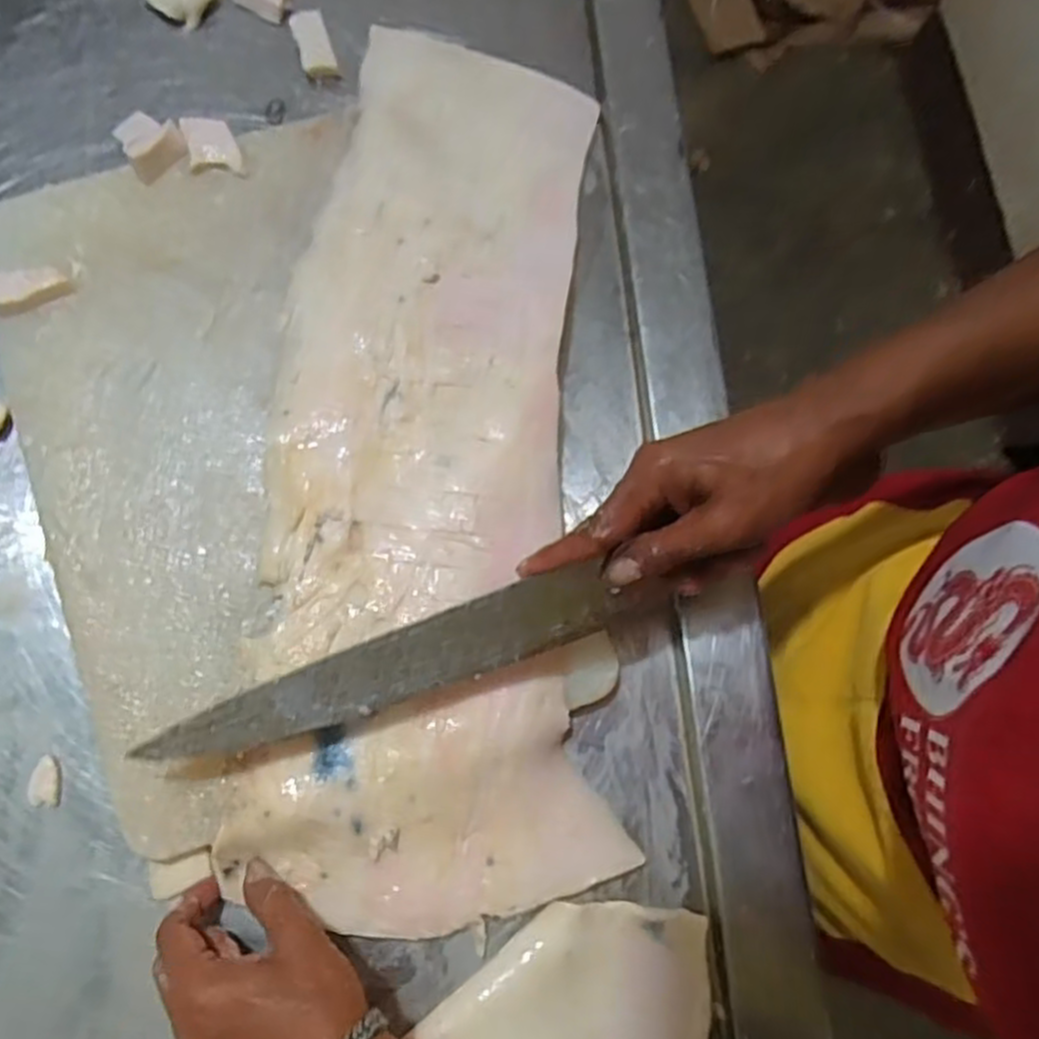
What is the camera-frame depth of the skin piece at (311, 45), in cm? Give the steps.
Opposite edges: (302, 10), (324, 80)
Real size parallel to the image plane ≈ 5.4 cm
Size in pixels = √((324 − 302)² + (80 − 10)²) = 73 px
Focal length ≈ 750 px
Distance from the camera = focal length × real size ÷ size in pixels = 750 × 5.4 ÷ 73 = 55.5 cm
